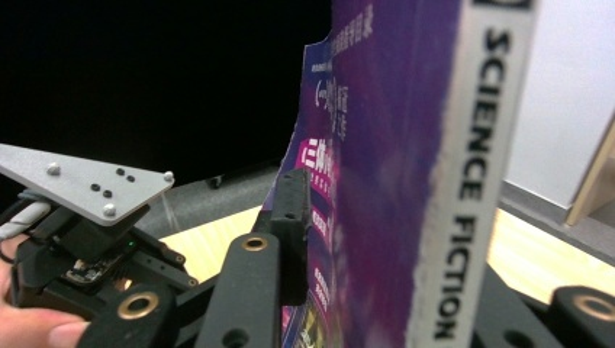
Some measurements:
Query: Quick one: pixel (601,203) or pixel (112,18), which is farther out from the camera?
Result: Pixel (601,203).
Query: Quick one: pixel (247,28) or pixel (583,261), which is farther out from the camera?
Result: Pixel (247,28).
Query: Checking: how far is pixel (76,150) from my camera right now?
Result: ~1.094 m.
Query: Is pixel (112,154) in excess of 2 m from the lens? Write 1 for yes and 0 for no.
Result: 0
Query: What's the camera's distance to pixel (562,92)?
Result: ~1.181 m.
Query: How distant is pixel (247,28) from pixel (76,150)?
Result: ~0.754 m.
